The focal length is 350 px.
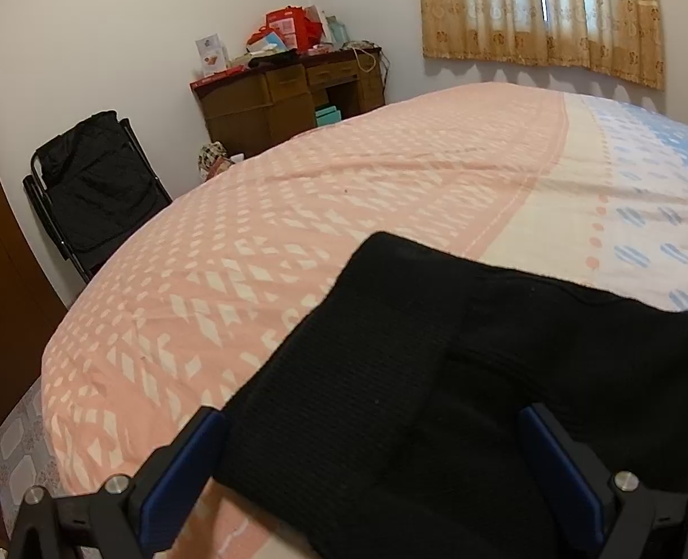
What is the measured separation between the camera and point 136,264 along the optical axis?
0.258 metres

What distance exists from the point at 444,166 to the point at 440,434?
0.909ft

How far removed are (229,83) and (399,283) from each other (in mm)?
1859

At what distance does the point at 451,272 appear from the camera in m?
0.138

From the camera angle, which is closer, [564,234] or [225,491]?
[225,491]

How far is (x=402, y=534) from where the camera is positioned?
0.071 metres

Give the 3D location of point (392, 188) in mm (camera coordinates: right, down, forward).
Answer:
(39, -76, 279)

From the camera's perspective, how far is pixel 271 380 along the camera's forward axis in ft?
0.374

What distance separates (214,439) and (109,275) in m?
0.254

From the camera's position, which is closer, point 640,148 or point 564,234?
point 564,234

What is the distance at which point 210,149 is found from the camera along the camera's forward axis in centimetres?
181.5

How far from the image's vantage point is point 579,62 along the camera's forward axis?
4.453 ft

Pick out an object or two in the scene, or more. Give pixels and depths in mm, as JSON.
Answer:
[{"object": "bed", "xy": [379, 197], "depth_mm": 266}]

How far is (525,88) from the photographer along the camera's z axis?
98.9 cm

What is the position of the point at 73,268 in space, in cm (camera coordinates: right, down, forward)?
(-133.0, -8.9, 131.6)

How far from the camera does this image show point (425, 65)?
201.7 cm

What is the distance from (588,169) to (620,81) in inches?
79.05

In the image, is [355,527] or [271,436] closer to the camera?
[355,527]
